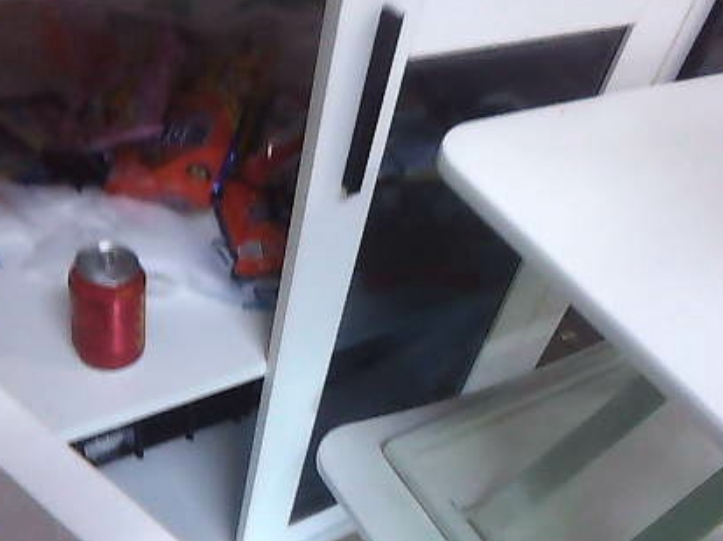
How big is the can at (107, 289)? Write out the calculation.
Real size ≈ 12.0 cm
Opposite edges: (107, 242), (107, 370)
Apparent size = 370 − 242 = 128 px
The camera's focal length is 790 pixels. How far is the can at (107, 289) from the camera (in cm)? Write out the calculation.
Distance = focal length × real size / apparent size = 790 × 12.0 / 128 = 74.1 cm
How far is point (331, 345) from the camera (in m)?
0.809
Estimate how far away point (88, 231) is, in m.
0.851
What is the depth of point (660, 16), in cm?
71.8
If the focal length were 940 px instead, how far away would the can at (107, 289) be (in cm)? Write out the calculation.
Distance = focal length × real size / apparent size = 940 × 12.0 / 128 = 88.1 cm
